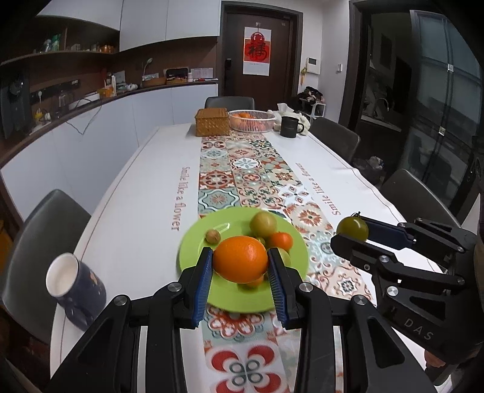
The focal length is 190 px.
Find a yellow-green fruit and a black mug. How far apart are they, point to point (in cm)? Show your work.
Yellow-green fruit: at (263, 223), depth ≈ 31.7 cm
Black mug: at (290, 126), depth ≈ 80.6 cm
Offset in the image plane ≈ 45.2 cm
Depth offset = 80.6 - 31.7 = 48.9 cm
Total distance = √(offset in the image plane² + depth offset²) = √(45.2² + 48.9²) = 66.6 cm
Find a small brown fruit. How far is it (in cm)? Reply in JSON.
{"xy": [212, 235], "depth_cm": 31.5}
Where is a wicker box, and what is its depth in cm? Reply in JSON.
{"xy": [211, 121], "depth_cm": 76.6}
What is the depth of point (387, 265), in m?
0.079
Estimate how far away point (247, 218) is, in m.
0.370
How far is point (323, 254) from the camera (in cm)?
31.9
